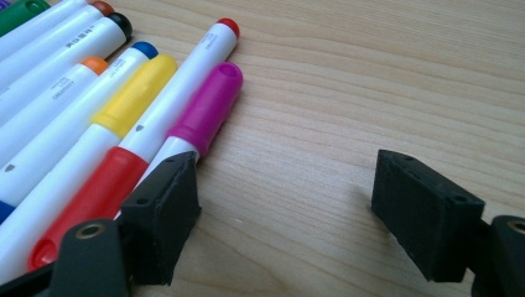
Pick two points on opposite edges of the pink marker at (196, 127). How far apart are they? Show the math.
Real size ~ 1.5 cm
Edge pixels: (180, 118), (212, 136)
Size in the image = sqrt((212 - 180)**2 + (136 - 118)**2) = 37 px
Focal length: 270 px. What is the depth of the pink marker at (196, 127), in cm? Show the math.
Distance from the camera = focal length * real size / size in the image = 270 * 1.5 / 37 = 10.9 cm
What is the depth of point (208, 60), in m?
0.127
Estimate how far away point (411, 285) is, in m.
0.091
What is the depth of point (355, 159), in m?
0.116
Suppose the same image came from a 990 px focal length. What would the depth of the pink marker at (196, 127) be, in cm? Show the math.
Distance from the camera = focal length * real size / size in the image = 990 * 1.5 / 37 = 40.1 cm
